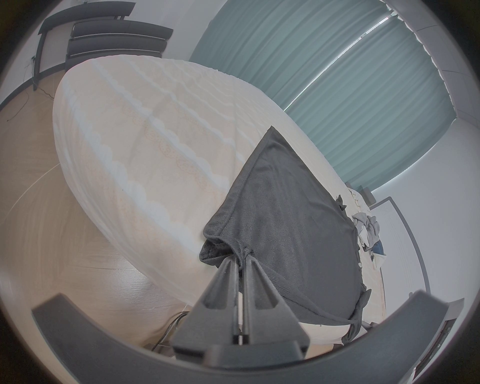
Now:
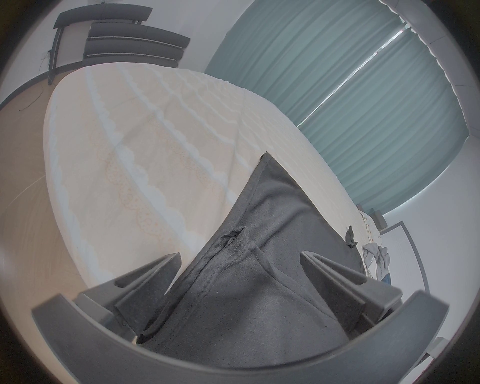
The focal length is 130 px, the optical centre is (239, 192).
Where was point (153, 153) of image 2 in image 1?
[177, 122]
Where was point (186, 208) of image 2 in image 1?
[210, 159]
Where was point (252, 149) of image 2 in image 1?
[248, 125]
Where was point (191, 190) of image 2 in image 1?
[211, 148]
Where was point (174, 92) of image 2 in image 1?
[177, 79]
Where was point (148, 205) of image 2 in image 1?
[183, 155]
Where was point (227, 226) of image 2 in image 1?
[240, 173]
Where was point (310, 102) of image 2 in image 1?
[295, 86]
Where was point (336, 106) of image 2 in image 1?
[321, 89]
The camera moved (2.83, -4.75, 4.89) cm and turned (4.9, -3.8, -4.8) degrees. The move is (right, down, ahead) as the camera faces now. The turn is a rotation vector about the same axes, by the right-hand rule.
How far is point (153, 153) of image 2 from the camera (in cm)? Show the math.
Match in image 1: (177, 122)
Lens distortion: too large to triangulate
Depth by eye ≈ 12.7 cm
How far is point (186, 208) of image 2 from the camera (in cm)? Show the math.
Match in image 1: (210, 159)
Lens distortion: small
Corrected for the turn = (210, 159) rotated by (-4.9, 3.8, 4.8) degrees = (222, 169)
Shift in y = 169 - 208 = -39 px
Pixels from centre = 169 - 192 = -23 px
Depth = (focal length × move down - pixels from centre × move ahead) / shift = (130 × (-4.75) - (-23) × 4.89) / (-39) = (-617.5 - (-112.47)) / (-39) = -505.03 / (-39) = 12.9 cm
